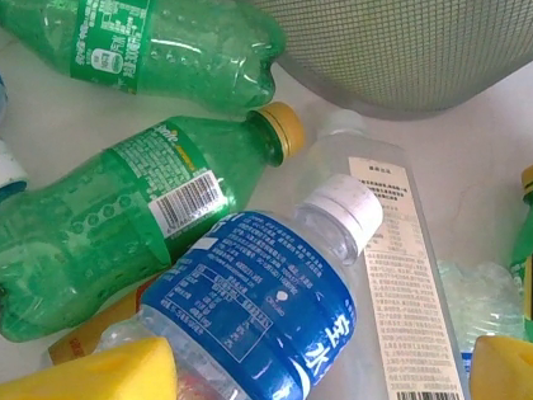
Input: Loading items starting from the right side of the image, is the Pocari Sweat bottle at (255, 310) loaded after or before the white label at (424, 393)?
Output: After
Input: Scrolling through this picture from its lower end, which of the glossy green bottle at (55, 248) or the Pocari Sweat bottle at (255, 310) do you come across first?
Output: The Pocari Sweat bottle
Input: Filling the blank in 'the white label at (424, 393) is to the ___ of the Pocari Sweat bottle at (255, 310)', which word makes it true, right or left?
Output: Right
